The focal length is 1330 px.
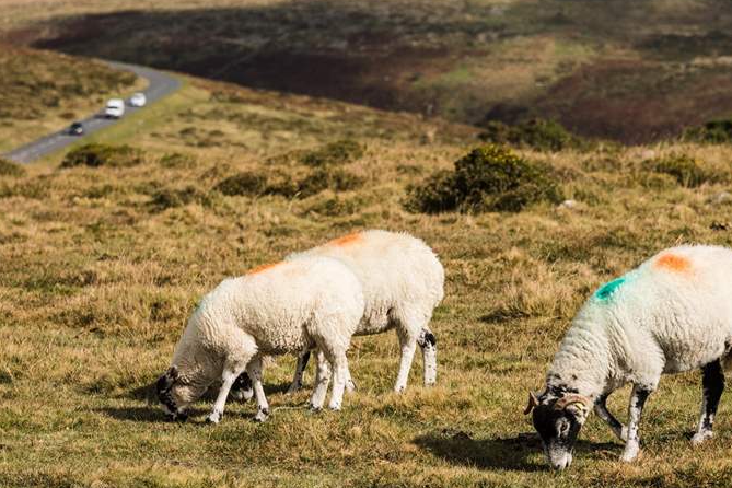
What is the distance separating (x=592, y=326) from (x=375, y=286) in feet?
10.7

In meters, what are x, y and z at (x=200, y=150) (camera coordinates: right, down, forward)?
(-7.23, -4.11, 58.90)

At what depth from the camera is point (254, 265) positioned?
937 inches

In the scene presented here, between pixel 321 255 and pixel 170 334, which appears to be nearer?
pixel 321 255

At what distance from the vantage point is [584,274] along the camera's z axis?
21.6 metres

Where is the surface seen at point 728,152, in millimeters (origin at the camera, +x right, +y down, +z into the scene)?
(9522, -2397, 34459)

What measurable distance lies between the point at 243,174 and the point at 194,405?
60.9 ft

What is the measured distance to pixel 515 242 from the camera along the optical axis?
24.9 meters

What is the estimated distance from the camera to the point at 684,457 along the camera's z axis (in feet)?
39.7

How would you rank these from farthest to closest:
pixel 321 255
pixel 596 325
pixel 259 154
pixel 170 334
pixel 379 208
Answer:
pixel 259 154 → pixel 379 208 → pixel 170 334 → pixel 321 255 → pixel 596 325

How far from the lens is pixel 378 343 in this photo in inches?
718

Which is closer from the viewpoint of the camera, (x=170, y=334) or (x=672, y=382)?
(x=672, y=382)

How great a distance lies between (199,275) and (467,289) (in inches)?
181

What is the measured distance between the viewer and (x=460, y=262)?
75.9 ft

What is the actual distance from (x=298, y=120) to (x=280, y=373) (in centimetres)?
5512

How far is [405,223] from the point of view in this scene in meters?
27.6

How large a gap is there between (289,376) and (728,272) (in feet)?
20.2

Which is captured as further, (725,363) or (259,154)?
(259,154)

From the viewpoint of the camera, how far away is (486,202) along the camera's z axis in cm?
2835

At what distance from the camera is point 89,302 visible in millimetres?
20619

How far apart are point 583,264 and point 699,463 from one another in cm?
1096

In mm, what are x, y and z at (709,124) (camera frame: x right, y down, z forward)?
(13910, -4847, 53084)

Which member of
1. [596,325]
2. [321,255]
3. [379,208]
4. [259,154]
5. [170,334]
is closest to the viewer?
[596,325]
